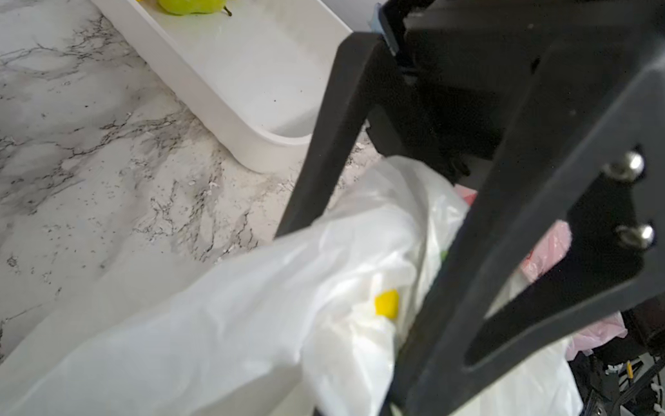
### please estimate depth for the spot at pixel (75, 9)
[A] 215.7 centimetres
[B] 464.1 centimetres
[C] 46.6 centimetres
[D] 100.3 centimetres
C

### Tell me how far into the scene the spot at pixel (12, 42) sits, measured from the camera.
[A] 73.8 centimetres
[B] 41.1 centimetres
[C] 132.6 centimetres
B

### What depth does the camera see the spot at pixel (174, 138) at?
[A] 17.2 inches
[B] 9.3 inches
A

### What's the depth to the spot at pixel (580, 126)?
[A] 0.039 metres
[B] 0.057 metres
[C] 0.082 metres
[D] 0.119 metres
C

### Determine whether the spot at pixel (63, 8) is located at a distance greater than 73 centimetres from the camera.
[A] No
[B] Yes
A

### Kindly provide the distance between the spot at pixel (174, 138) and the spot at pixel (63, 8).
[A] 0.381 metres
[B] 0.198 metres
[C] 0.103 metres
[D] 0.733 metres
B

